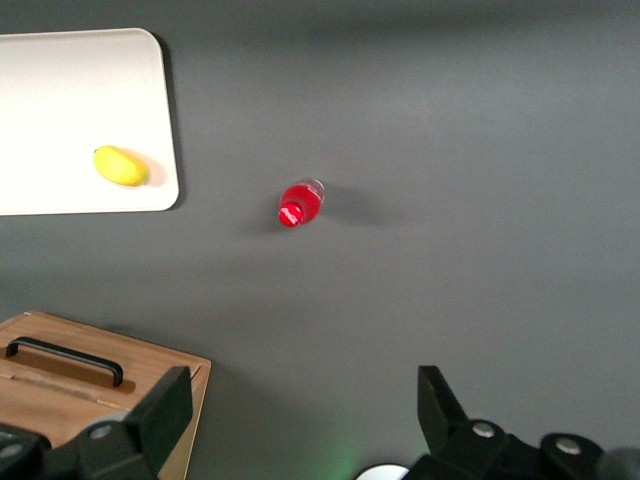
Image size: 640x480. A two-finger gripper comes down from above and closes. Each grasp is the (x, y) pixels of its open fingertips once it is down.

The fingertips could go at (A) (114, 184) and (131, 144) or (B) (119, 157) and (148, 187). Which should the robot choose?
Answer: A

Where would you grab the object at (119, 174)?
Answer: [[113, 187], [135, 143]]

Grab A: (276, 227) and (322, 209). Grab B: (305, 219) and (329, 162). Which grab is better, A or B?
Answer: A

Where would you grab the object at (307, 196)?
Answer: [[266, 217], [323, 201]]

